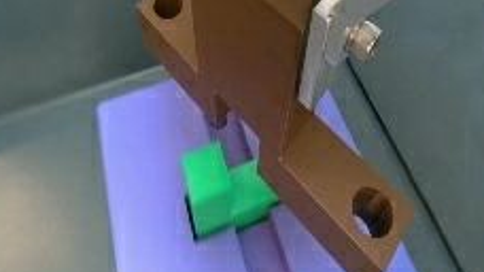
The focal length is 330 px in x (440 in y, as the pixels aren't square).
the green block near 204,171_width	3 cm.
